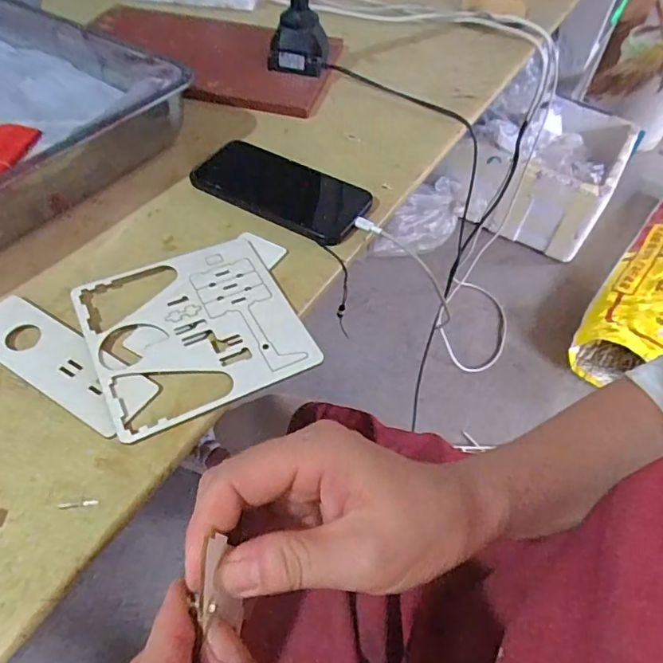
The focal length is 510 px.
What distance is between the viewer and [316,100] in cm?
60.8

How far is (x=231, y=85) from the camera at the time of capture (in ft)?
2.016

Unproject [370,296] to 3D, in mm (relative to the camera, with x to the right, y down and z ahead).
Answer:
(108, -97, 1427)

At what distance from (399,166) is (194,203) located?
0.211m

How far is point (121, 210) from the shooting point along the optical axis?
469 mm

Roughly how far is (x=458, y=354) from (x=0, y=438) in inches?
44.34

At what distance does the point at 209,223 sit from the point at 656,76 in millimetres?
1875

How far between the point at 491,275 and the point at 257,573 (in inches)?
55.83

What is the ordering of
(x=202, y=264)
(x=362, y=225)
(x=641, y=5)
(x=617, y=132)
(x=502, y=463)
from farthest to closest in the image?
(x=641, y=5), (x=617, y=132), (x=362, y=225), (x=202, y=264), (x=502, y=463)

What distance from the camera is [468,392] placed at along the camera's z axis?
1251 mm

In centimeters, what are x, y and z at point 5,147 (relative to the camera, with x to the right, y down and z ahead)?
(-31.1, -17.6, 48.9)

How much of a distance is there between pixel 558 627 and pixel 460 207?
134.6 centimetres

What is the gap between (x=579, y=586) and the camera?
26.7 cm

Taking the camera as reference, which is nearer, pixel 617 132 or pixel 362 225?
pixel 362 225

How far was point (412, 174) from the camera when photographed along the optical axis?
52.4 cm

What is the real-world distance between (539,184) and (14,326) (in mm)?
1400

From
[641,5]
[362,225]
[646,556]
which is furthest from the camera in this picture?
[641,5]

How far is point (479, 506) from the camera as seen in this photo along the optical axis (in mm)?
240

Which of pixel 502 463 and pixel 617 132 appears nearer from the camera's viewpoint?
pixel 502 463

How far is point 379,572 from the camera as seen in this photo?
0.209 meters

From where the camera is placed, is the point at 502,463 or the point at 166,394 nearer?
the point at 502,463

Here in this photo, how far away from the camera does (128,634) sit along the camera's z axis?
908 mm

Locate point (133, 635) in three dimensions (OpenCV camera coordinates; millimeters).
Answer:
(-352, 540, 910)
